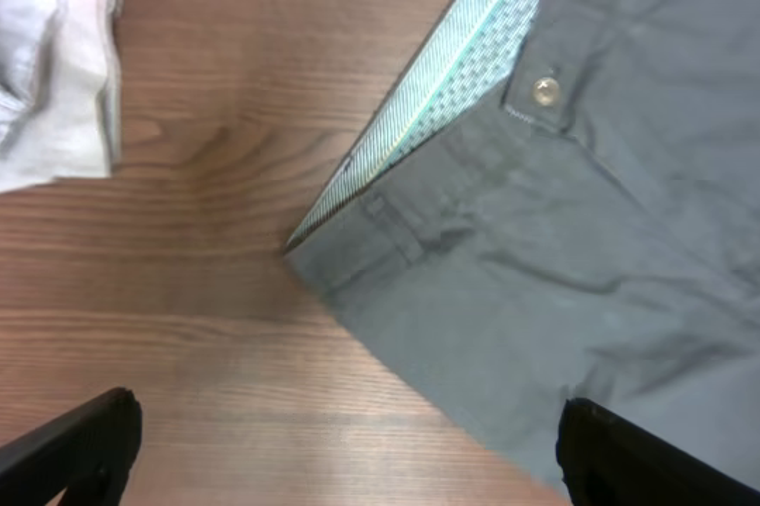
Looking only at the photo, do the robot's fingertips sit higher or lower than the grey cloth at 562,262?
lower
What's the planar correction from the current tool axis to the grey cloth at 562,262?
right 14.0 cm and down 6.6 cm
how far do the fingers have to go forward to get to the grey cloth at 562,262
19.9 cm
